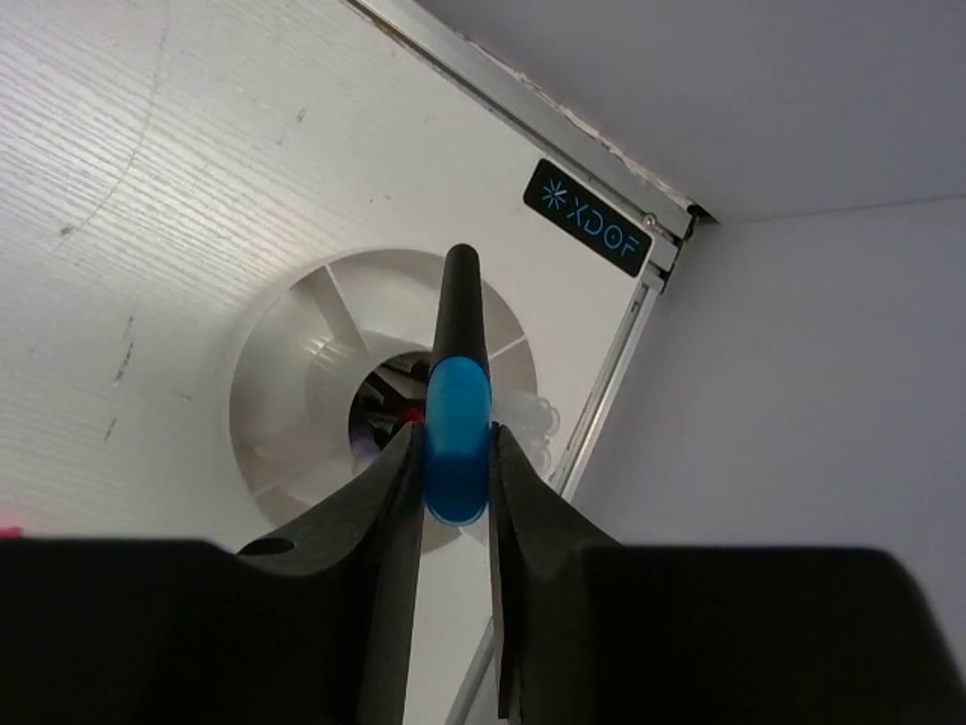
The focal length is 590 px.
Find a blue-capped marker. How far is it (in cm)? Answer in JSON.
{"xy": [458, 393], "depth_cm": 14.0}
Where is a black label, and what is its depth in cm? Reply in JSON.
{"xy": [565, 203], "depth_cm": 40.5}
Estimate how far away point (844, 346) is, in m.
0.349
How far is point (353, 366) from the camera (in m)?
0.255
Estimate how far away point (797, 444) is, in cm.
35.0
